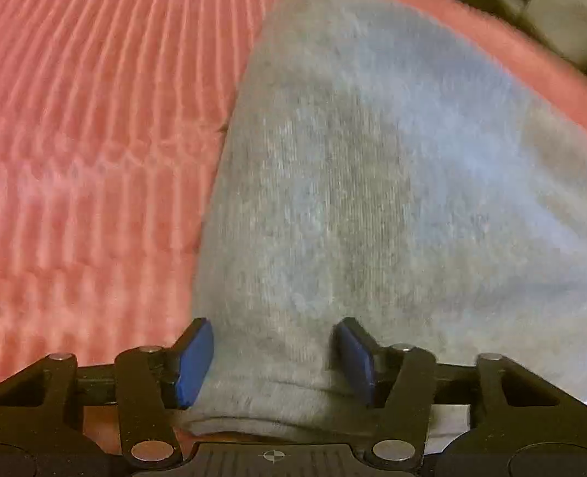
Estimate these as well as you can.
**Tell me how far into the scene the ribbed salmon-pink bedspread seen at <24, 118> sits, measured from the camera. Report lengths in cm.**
Approx. 18.2 cm.

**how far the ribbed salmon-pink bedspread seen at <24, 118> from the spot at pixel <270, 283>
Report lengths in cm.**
Approx. 16.4 cm.

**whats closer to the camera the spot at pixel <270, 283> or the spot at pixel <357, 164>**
The spot at pixel <270, 283>.

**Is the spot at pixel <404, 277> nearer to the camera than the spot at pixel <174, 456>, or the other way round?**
The spot at pixel <174, 456>.

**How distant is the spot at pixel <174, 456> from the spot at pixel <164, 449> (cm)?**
Approx. 0.2 cm.

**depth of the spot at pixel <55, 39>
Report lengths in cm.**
Approx. 21.8 cm.

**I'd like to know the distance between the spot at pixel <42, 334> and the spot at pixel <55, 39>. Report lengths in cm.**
Approx. 19.9 cm.

